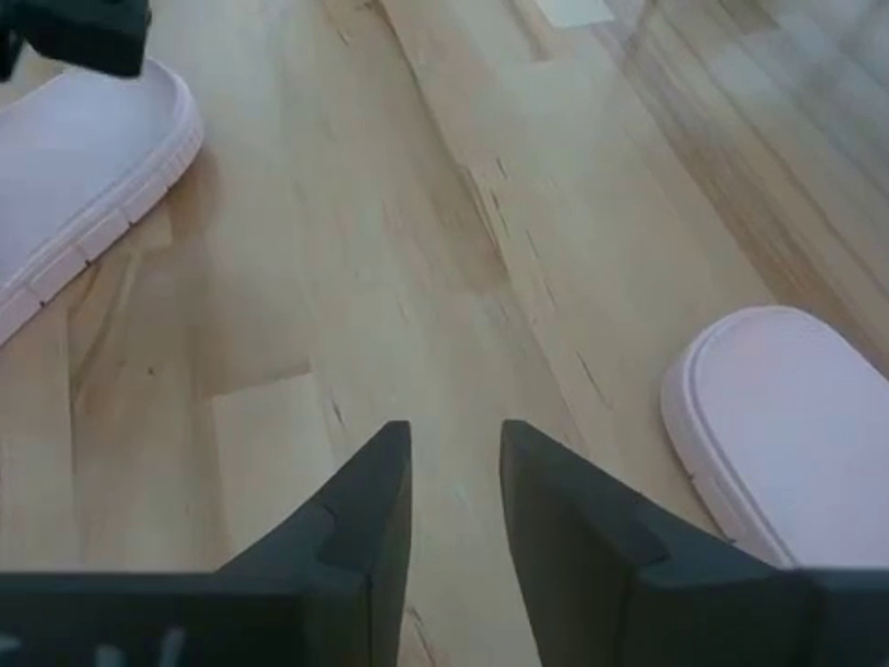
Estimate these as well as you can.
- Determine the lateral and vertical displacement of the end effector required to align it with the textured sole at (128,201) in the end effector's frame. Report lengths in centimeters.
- 12.9 cm left, then 2.1 cm up
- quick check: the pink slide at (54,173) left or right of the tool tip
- left
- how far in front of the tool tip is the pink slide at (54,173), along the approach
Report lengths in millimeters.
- 160 mm
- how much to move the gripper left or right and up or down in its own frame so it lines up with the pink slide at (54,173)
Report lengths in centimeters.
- 15.7 cm left, then 3.2 cm up
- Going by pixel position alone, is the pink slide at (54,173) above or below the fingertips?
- above
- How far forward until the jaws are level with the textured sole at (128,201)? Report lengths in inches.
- 6.3 in
